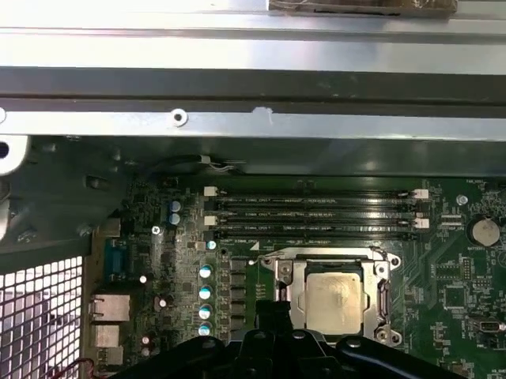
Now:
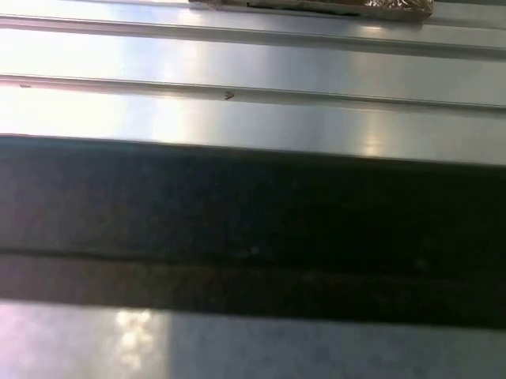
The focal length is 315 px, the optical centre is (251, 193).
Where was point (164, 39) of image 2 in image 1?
[252, 39]
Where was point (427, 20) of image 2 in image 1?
[453, 15]
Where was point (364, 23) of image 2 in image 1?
[405, 20]
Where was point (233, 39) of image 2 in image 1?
[305, 37]
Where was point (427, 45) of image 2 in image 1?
[453, 35]
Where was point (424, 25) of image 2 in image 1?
[450, 20]
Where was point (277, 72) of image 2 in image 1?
[341, 61]
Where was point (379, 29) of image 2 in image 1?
[417, 24]
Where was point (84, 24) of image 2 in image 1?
[190, 30]
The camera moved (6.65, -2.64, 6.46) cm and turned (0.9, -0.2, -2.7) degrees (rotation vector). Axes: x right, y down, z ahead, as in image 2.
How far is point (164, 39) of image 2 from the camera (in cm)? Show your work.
In image 1: (252, 39)
Lens distortion: small
With the camera's turn undone = (252, 39) rotated by (-0.9, 0.2, 2.7) degrees = (260, 45)
Shift in x = 260 − 164 = 96 px
Pixels from centre = 260 − 251 = 9 px
Depth = (focal length × move right − pixels from centre × move ahead) / shift = (315 × 6.65 − 9 × 6.46) / 96 = (2094.75 − 58.14) / 96 = 2036.61 / 96 = 21.2 cm
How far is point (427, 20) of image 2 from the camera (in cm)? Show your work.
In image 1: (453, 15)
Lens distortion: small
With the camera's turn undone = (453, 15) rotated by (-0.9, 0.2, 2.7) degrees = (461, 31)
Shift in x = 461 − 427 = 34 px
Pixels from centre = 461 − 251 = 210 px
Depth = (focal length × move right − pixels from centre × move ahead) / shift = (315 × 6.65 − 210 × 6.46) / 34 = (2094.75 − 1356.6) / 34 = 738.15 / 34 = 21.7 cm
